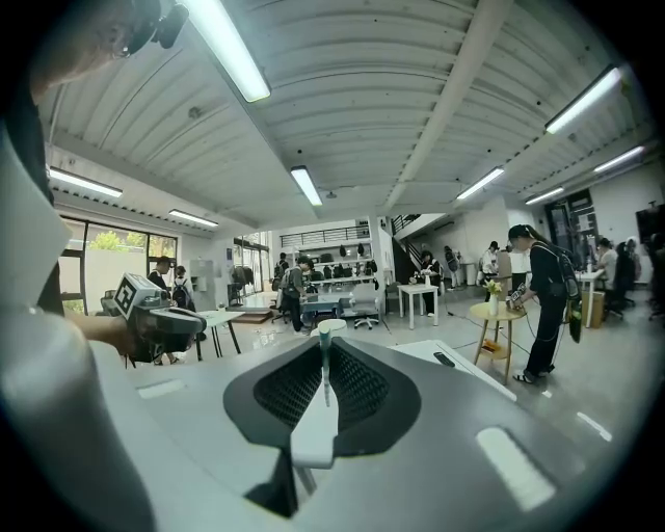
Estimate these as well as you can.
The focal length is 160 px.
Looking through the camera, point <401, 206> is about 3.99 metres away.
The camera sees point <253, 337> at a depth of 2.87 metres.
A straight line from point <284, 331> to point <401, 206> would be 4.32 metres long.
